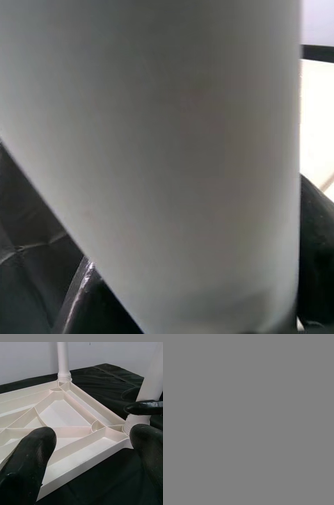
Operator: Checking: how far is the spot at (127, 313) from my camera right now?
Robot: 66 mm
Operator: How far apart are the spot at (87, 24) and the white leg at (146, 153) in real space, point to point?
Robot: 21 mm
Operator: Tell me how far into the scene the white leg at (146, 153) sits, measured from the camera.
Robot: 47 mm
